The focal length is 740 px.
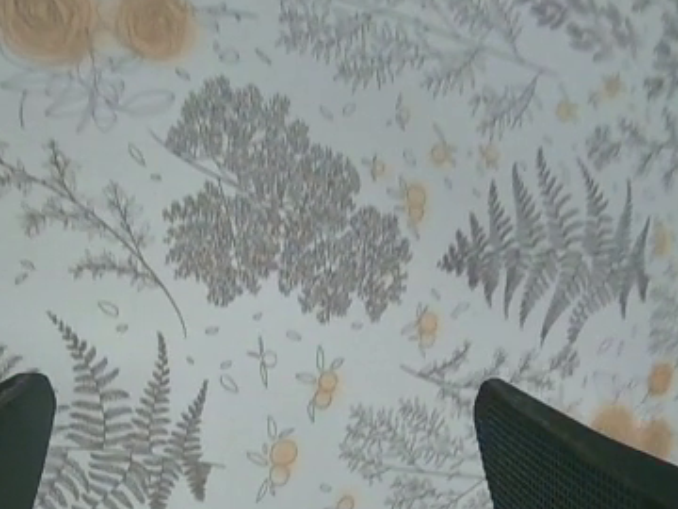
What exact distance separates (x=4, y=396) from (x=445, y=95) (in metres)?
0.279

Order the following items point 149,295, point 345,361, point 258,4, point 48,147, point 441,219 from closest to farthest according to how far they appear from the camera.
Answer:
1. point 48,147
2. point 149,295
3. point 258,4
4. point 345,361
5. point 441,219

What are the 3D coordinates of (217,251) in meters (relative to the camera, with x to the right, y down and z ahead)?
(-0.049, -0.001, 0.296)

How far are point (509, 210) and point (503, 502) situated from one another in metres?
0.264

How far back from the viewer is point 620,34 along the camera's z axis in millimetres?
429

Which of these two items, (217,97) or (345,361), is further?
(345,361)

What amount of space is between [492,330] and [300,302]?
0.113m

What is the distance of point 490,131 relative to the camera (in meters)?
0.376

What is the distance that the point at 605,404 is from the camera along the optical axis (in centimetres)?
42.7

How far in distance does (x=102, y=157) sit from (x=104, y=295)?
5.1 cm

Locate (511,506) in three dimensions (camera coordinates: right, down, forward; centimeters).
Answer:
(3.0, 4.4, 13.0)

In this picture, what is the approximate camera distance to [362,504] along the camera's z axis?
1.102ft

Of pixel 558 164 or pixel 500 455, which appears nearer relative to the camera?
pixel 500 455

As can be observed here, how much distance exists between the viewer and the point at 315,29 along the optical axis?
12.66 inches

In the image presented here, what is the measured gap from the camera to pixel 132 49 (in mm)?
277

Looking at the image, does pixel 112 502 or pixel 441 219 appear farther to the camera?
pixel 441 219

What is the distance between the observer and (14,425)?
0.123 m

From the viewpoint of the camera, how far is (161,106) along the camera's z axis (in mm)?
283

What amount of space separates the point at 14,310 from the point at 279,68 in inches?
5.71

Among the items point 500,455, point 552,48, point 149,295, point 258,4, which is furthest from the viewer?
point 552,48

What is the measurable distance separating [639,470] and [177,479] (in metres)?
0.223

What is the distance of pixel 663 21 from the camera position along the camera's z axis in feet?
1.477

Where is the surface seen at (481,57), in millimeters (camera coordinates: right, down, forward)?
(68, -95, 373)
